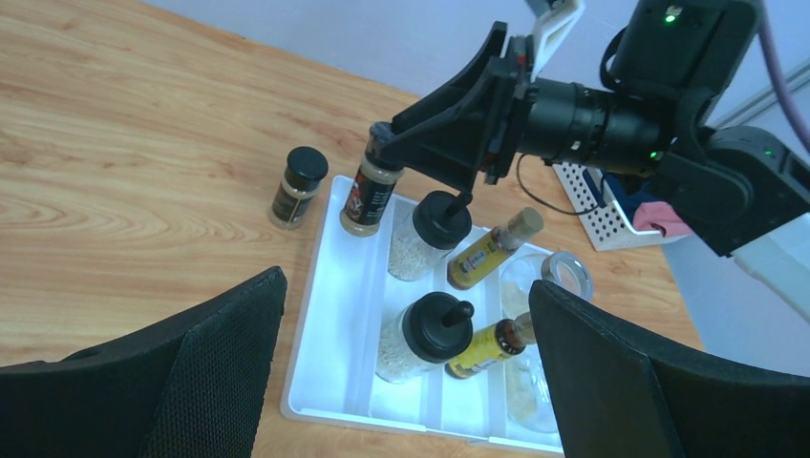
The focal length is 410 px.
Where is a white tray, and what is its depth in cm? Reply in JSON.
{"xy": [335, 393], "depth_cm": 41.0}
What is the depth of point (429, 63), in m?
0.659
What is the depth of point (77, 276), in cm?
36.0
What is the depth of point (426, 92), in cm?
70.8
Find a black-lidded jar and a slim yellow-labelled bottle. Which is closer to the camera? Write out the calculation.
Black-lidded jar: at (308, 166), depth ≈ 40.0 cm
Slim yellow-labelled bottle: at (484, 255), depth ≈ 48.0 cm
Comparison: 40.0 < 48.0
Closer: black-lidded jar
